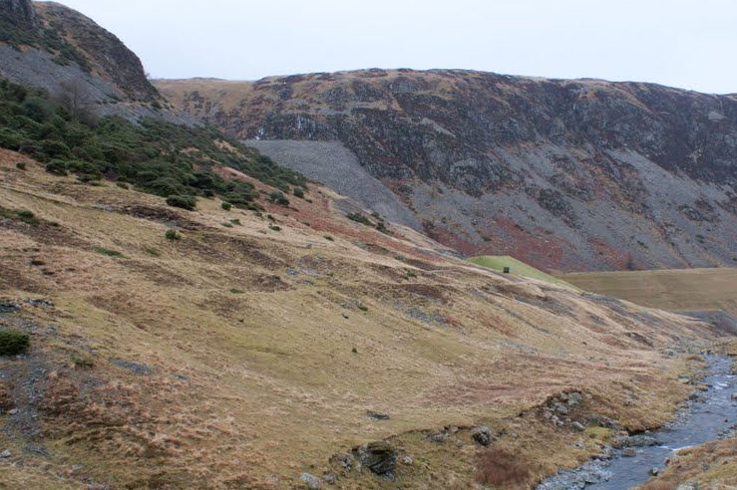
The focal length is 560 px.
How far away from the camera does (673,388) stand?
38.5m

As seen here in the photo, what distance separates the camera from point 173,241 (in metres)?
42.3

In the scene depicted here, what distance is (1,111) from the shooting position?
60405 millimetres

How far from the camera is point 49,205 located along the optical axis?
4117cm

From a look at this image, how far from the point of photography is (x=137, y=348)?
79.4ft

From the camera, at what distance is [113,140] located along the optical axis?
222 ft

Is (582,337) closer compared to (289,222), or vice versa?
(582,337)

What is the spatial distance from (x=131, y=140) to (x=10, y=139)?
20.5 meters

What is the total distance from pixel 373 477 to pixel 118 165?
159 ft

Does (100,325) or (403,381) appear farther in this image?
(403,381)

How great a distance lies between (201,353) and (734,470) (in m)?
22.4

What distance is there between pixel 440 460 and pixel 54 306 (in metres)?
17.6

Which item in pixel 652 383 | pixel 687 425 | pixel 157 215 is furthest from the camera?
pixel 157 215

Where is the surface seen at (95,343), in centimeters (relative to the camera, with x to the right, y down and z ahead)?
(-1064, 388, 2320)

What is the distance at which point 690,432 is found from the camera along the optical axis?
1147 inches

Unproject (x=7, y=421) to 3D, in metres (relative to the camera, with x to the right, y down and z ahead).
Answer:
(-10.89, 5.40, 18.19)

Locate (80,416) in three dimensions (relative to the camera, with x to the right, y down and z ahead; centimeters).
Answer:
(-912, 550, 1887)

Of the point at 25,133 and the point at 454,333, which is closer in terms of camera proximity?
the point at 454,333

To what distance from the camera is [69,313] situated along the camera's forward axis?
82.9ft

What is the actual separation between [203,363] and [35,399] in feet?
24.2

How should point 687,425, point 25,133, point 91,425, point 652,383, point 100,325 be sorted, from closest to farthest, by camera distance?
point 91,425 < point 100,325 < point 687,425 < point 652,383 < point 25,133

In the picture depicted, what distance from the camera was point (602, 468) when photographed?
24.3 meters

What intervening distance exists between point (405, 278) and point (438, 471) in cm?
3060
